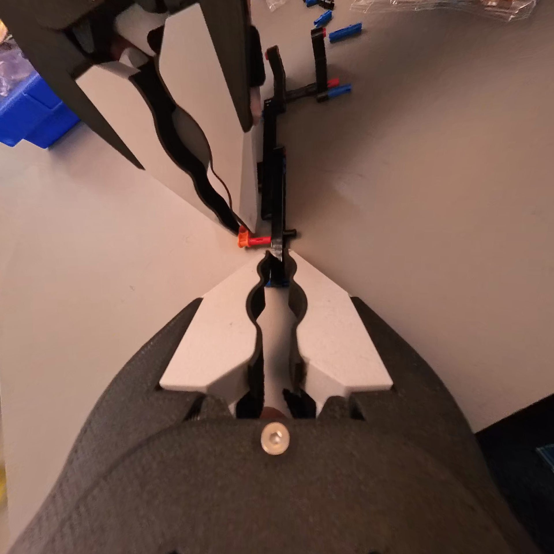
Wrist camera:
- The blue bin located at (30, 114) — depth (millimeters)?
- Around 238 mm
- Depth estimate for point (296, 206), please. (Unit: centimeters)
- Around 16.1 cm
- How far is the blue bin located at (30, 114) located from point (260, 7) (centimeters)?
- Around 25.3 cm
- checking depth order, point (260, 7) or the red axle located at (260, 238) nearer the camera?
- The red axle located at (260, 238)
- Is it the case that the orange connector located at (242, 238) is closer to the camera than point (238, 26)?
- No
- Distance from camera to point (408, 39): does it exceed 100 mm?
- Yes
